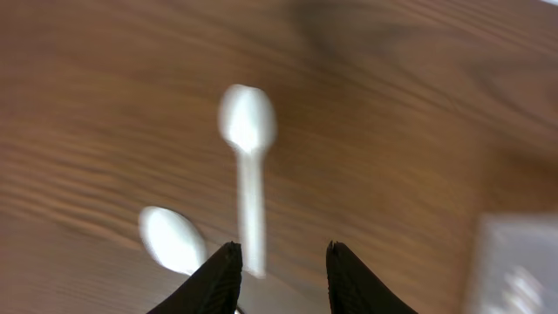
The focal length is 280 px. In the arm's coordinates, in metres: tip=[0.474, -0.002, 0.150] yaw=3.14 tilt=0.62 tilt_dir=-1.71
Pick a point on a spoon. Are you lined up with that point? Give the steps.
Spoon: pixel (247, 116)
Going straight down, the gripper lands at: (262, 222)
Offset right in the picture ≈ -0.016 m
Offset up in the picture ≈ 0.097 m
Picture right, in the arm's axes = (cos(yaw), sin(yaw)) = (cos(3.14), sin(3.14)) = (-1.000, 0.002)
Picture up, in the arm's axes = (-sin(yaw), cos(yaw)) = (-0.002, -1.000)
Move = offset right · picture right + offset up · picture up = -0.016 · (-1.000, 0.002) + 0.097 · (-0.002, -1.000) = (0.016, -0.097) m
New position = tip + move = (0.474, -0.002) + (0.016, -0.097) = (0.490, -0.099) m
Length of the move = √(0.016² + (-0.097)²) = 0.098 m
Lined up (within 0.02 m)? 0.098 ≥ 0.02, so no
